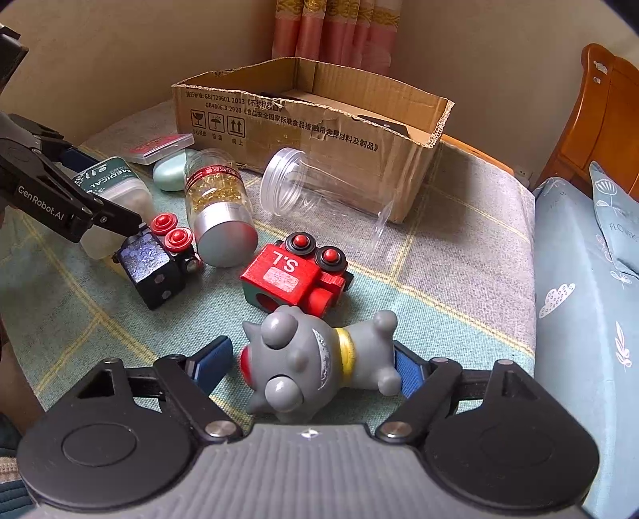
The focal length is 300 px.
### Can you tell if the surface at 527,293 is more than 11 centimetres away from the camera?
yes

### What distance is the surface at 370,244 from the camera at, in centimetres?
~22.4 centimetres

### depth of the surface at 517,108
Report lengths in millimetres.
~827 millimetres

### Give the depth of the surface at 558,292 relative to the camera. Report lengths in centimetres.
~53.8 centimetres

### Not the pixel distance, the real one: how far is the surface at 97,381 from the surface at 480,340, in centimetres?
~21.5 centimetres

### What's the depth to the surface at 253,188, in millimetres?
~251 millimetres

